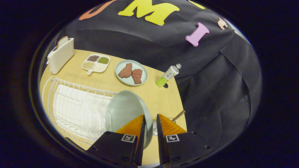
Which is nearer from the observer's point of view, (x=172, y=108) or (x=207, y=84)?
(x=172, y=108)

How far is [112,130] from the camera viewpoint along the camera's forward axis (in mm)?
197

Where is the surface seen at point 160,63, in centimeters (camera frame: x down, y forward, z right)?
(-23.0, 66.2, 7.6)

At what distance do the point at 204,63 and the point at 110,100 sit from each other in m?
0.947

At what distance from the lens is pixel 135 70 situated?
1.464ft

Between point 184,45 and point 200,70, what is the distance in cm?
44.7

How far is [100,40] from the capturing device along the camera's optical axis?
1.130 feet

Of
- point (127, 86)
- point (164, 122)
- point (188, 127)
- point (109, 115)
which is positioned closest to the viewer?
point (164, 122)

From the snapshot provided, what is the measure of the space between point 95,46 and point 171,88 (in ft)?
2.323

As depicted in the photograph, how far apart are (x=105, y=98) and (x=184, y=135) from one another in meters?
0.330

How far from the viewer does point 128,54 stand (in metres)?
0.532

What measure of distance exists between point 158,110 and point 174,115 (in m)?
0.122

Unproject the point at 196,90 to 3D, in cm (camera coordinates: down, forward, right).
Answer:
(5.7, 76.3, 52.3)

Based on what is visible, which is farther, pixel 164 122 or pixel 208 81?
pixel 208 81

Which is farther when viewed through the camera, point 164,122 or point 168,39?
point 168,39

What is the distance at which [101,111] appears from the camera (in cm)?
24.4

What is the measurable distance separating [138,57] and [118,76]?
11.46 inches

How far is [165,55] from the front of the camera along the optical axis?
58.4 cm

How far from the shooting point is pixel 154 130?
0.908ft

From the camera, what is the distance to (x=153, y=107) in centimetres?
38.5

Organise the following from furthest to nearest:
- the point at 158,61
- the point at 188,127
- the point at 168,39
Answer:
the point at 188,127, the point at 158,61, the point at 168,39

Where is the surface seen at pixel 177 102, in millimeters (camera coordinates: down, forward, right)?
(132, 500, 186)

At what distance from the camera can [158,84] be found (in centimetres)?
47.2
